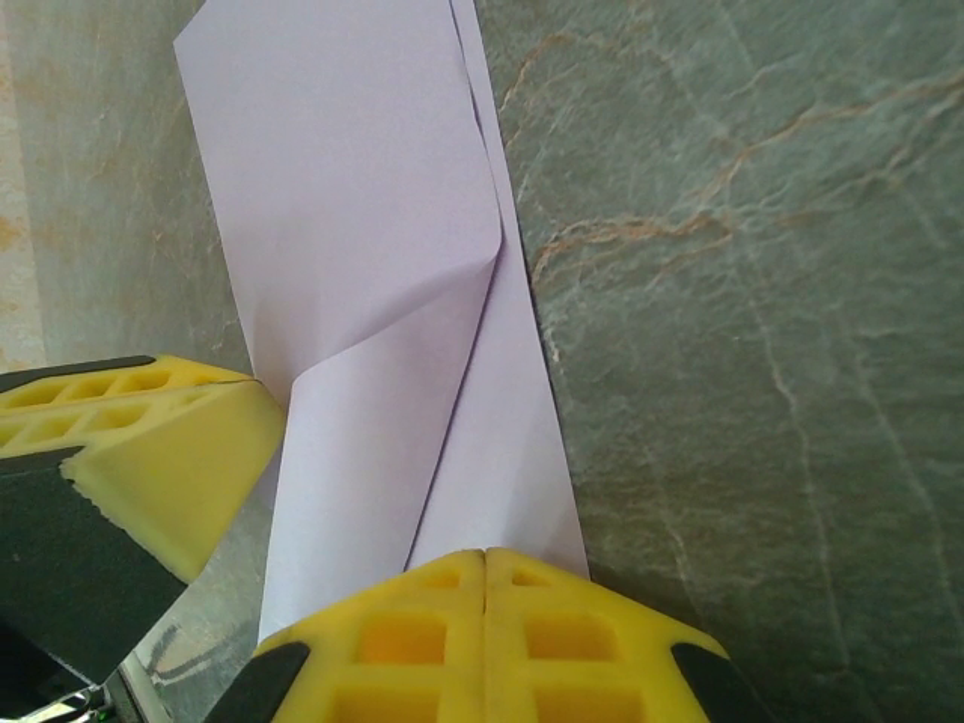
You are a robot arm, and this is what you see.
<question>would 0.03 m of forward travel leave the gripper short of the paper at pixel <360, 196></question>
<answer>Yes</answer>
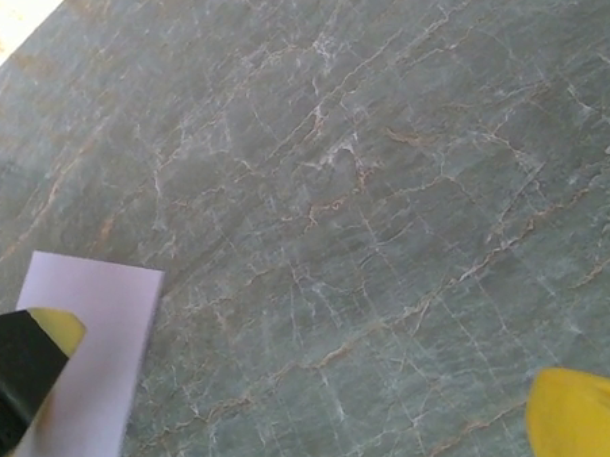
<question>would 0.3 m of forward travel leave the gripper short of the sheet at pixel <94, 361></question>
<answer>No</answer>
